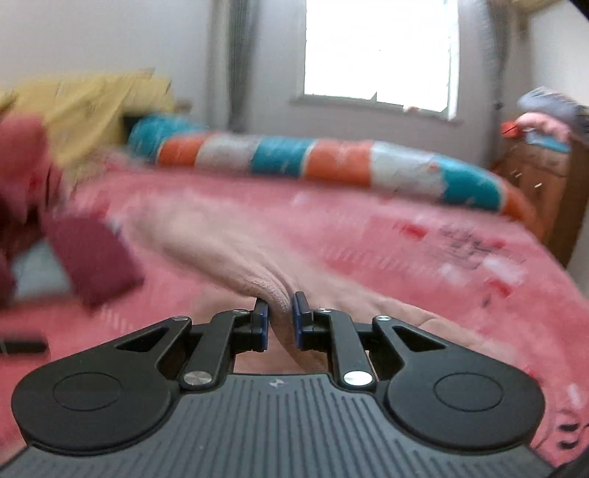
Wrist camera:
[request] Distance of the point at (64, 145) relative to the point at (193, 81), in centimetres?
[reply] 135.6 centimeters
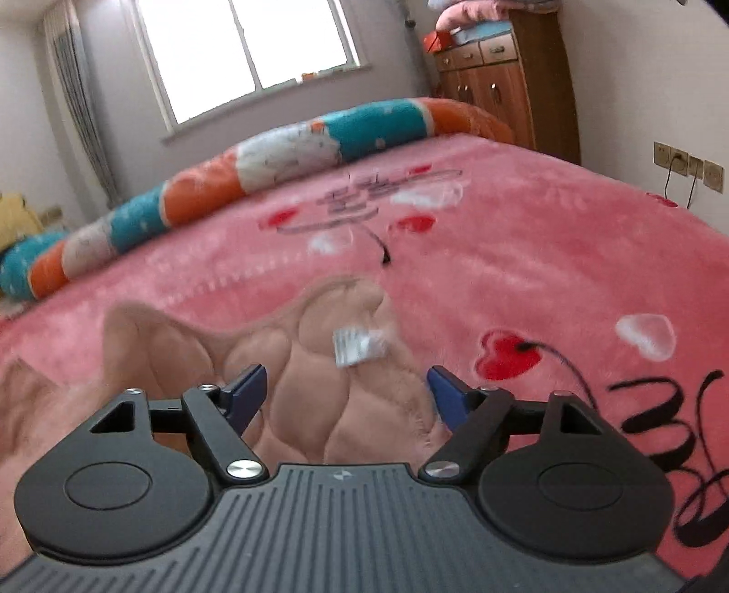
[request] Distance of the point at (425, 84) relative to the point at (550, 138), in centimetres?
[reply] 107.1 centimeters
